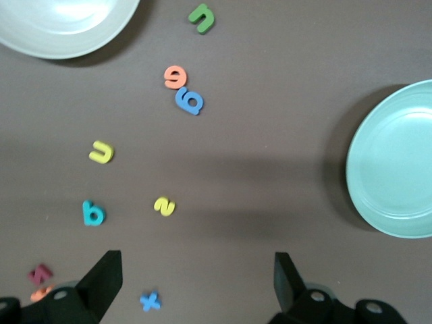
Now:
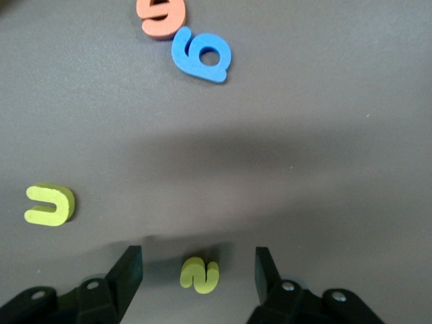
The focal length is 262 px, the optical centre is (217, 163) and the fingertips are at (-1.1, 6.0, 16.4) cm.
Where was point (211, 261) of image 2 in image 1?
[172, 200]
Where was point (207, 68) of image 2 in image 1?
[190, 107]
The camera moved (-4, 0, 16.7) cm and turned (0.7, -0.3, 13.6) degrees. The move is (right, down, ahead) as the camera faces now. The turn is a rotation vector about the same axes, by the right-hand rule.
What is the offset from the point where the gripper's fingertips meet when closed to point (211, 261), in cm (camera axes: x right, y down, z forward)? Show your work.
Match in image 1: (172, 200)
Lens distortion: small
Corrected for the turn = (172, 200) rotated by (-0.7, 0.3, -13.6) degrees = (184, 213)
Parallax in y = 213 - 261 = -48 px
Pixels from centre = 213 - 163 = 50 px
Depth = (focal length * move down - pixels from centre * move ahead) / parallax = (262 * 0 - 50 * 16.7) / (-48) = (0 - 835) / (-48) = -835 / (-48) = 17.4 cm
Right of the camera = (x - centre x) * depth / focal length = (211 - 217) * 17.4 / 262 = -0.4 cm
Down from the camera = (y - centre y) * depth / focal length = (261 - 163) * 17.4 / 262 = 6.5 cm
From the fingertips = (right, down, depth) - fingertips = (-0.4, 6.5, 17.4) - (-1.1, 6.0, 16.4) = (0.7, 0.5, 1.0) cm
Is that point where the fingertips would close? maybe
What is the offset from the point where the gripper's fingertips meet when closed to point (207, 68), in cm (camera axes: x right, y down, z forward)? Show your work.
Match in image 1: (190, 107)
Lens distortion: small
Corrected for the turn = (190, 107) rotated by (-0.7, 0.3, -13.6) degrees = (179, 118)
Parallax in y = 118 - 68 = 50 px
Pixels from centre = 118 - 163 = -45 px
Depth = (focal length * move down - pixels from centre * move ahead) / parallax = (262 * 0 - (-45) * 16.7) / 50 = (0 - (-751.5)) / 50 = 751.5 / 50 = 15.0 cm
Right of the camera = (x - centre x) * depth / focal length = (207 - 217) * 15.0 / 262 = -0.6 cm
Down from the camera = (y - centre y) * depth / focal length = (68 - 163) * 15.0 / 262 = -5.4 cm
From the fingertips = (right, down, depth) - fingertips = (-0.6, -5.4, 15.0) - (-1.1, 6.0, 16.4) = (0.5, -11.4, -1.4) cm
Is that point where the fingertips would close? no
